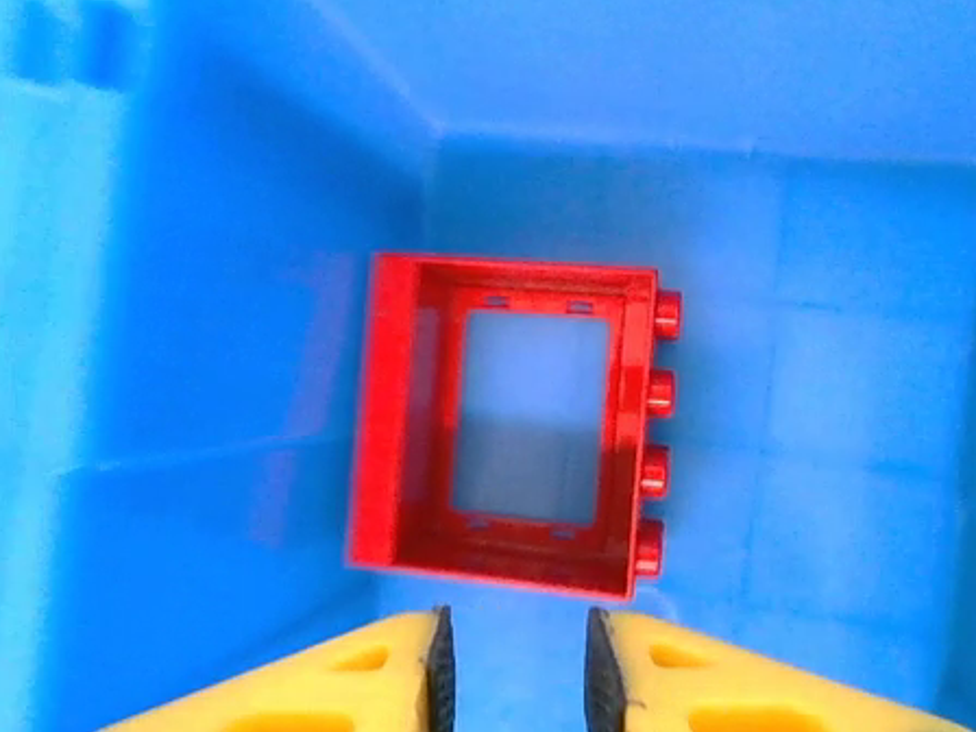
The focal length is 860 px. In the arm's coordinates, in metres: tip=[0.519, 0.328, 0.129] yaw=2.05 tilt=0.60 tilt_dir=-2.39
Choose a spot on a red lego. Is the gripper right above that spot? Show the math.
Red lego: at (410, 526)
Going straight down, the gripper lands at: (592, 546)
Gap right in the picture ~ -0.038 m
Gap up in the picture ~ 0.004 m
Picture right, in the arm's axes = (cos(yaw), sin(yaw)) = (cos(2.05), sin(2.05)) = (-0.461, 0.887)
Picture up, in the arm's axes = (-sin(yaw), cos(yaw)) = (-0.887, -0.461)
Move = gap right * picture right + gap up * picture up = -0.038 * (-0.461, 0.887) + 0.004 * (-0.887, -0.461) = (0.014, -0.036) m
New position = tip + move = (0.519, 0.328) + (0.014, -0.036) = (0.533, 0.292) m
Distance to move = sqrt(0.014**2 + (-0.036)**2) = 0.039 m
Lined up (within 0.02 m)? 0.039 >= 0.02, so no
